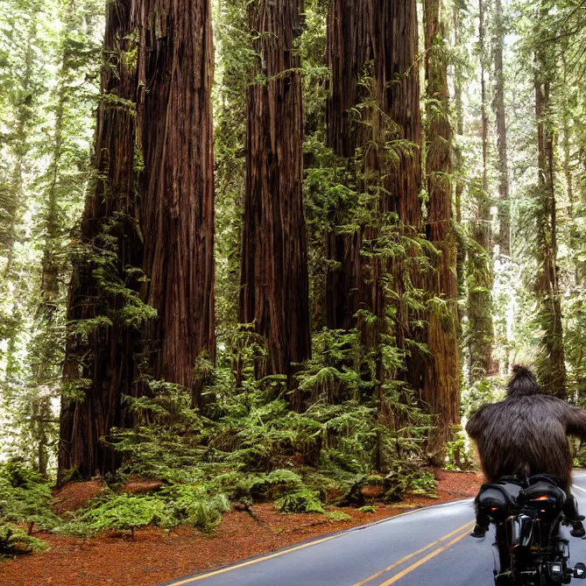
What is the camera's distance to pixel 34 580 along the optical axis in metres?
7.41

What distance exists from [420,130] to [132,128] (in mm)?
7591

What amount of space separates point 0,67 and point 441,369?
1973cm

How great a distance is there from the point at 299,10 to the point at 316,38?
132 inches

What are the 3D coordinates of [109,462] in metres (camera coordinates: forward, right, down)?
(12.26, -3.08, 2.84)

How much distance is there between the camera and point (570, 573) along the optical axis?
5.26m

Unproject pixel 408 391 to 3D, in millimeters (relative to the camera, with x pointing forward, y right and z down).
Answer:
(14858, 2352, 2015)

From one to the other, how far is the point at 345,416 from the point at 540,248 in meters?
18.6

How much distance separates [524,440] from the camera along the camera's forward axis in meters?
5.73

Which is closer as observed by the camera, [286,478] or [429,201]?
[286,478]

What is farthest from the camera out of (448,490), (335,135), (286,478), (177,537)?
(335,135)

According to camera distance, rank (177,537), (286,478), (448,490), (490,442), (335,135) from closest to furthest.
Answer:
(490,442), (177,537), (286,478), (448,490), (335,135)

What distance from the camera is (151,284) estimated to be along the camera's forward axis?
13251mm

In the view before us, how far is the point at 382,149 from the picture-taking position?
1570 cm

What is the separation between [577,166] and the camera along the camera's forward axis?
98.5 feet

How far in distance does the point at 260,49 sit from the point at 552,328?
1606cm

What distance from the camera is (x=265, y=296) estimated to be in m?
16.5

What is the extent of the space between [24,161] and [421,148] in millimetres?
18485

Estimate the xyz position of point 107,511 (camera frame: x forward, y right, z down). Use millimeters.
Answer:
(9976, -2542, 2986)

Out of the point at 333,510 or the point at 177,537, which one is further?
the point at 333,510

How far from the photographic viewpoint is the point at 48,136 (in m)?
25.3

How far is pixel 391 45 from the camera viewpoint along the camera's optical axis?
17649mm

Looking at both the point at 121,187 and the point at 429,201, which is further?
the point at 429,201
